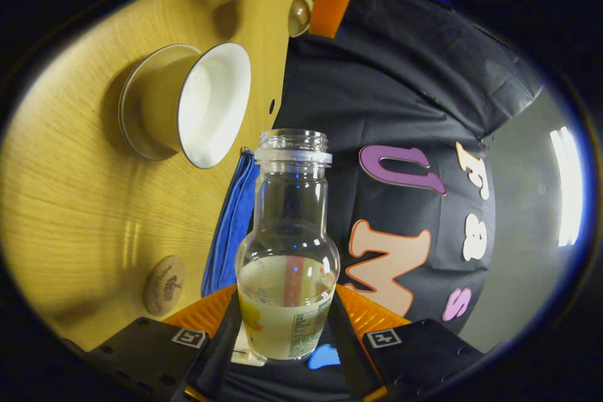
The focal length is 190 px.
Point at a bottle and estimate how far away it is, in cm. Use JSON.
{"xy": [286, 267], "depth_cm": 9.1}
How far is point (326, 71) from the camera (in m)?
0.739
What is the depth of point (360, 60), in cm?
66.6
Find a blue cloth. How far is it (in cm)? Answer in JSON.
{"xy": [243, 211], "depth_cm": 44.1}
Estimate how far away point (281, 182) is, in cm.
9.4
